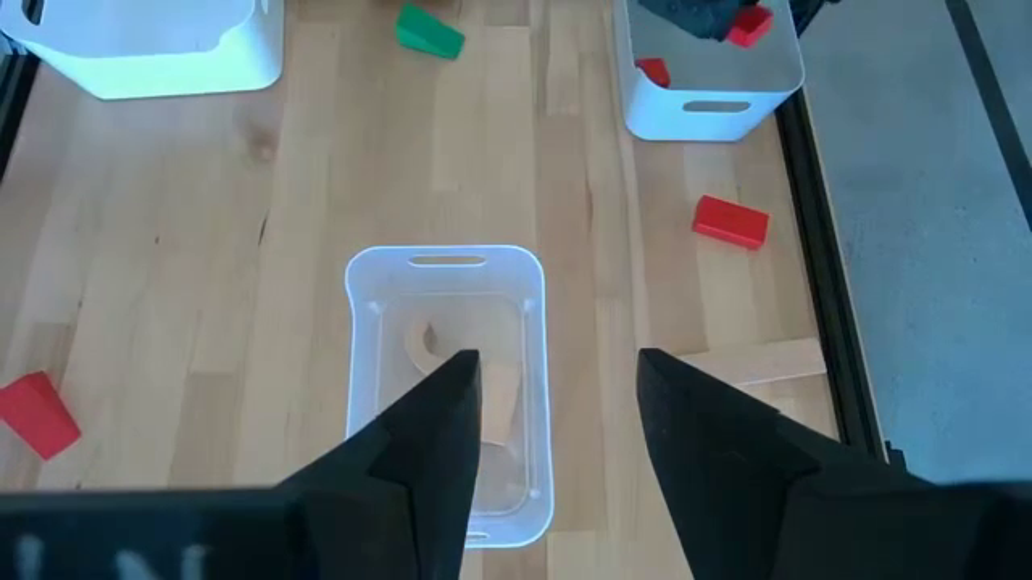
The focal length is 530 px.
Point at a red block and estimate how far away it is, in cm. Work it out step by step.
Pixel: (729, 223)
Endpoints: (697, 212), (765, 233)
Apparent size = sqrt((765 - 697)^2 + (233 - 212)^2) = 71 px
Real size: about 6.1 cm
Distance = focal length * real size / apparent size = 530 * 6.1 / 71 = 45.5 cm
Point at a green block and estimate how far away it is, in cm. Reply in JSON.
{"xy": [428, 34], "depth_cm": 50.8}
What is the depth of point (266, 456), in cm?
39.9
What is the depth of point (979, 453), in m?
1.212
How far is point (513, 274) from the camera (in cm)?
40.6
